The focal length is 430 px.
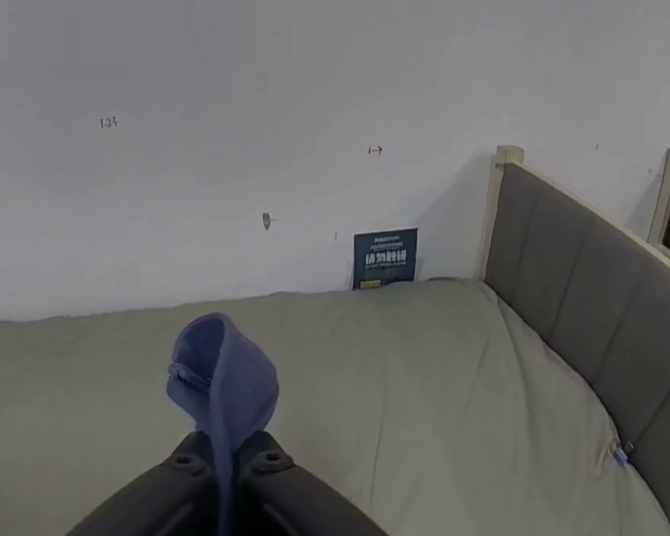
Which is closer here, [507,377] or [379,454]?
[379,454]

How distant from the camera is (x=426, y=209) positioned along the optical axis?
112.5cm

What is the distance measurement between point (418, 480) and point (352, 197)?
2.209 ft

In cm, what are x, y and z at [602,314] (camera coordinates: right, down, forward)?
(50.0, 8.6, 71.5)

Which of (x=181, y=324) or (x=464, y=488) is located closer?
(x=464, y=488)

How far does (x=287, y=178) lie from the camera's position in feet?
3.281

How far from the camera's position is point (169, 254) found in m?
1.013

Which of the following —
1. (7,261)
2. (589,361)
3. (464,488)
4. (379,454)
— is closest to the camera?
(464,488)

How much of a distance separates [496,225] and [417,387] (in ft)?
1.615

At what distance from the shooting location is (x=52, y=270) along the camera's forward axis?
0.949 meters

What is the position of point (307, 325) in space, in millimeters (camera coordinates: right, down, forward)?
(-61, 130, 979)

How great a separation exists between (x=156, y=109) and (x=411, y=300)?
75.0 centimetres

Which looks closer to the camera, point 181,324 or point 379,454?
point 379,454

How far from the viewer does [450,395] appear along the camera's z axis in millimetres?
775

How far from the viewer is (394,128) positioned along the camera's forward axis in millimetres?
1004

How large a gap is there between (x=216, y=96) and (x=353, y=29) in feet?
1.123

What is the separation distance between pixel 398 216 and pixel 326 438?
24.41 inches

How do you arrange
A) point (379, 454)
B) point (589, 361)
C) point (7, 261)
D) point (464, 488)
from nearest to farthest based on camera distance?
point (464, 488)
point (379, 454)
point (589, 361)
point (7, 261)

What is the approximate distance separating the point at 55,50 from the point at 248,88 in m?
0.447

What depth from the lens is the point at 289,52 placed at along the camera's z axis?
0.863 meters

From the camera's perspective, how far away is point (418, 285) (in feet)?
3.746

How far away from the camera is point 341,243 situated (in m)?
1.115

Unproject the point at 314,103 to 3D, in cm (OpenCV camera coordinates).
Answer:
(-3.5, -37.0, 93.1)
